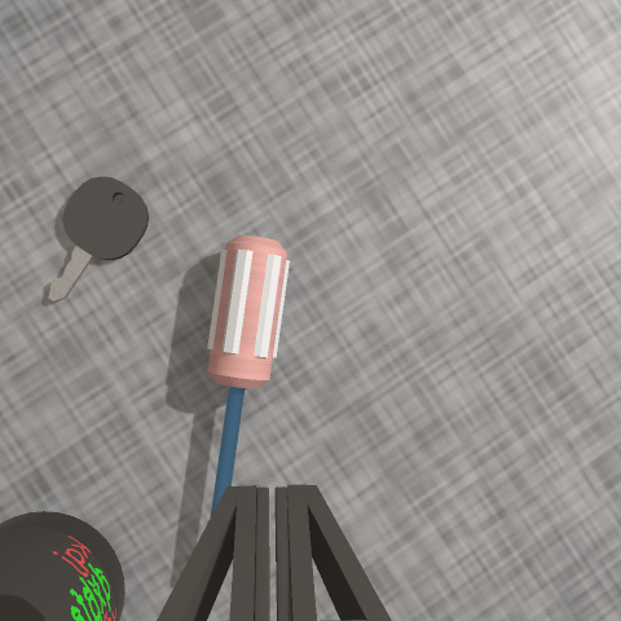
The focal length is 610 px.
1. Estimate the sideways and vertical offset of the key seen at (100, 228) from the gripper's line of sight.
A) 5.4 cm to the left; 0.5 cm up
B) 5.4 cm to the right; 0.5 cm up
A
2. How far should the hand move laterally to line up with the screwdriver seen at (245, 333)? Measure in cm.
0.7 cm to the left
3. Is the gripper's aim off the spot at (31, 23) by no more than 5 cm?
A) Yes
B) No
B
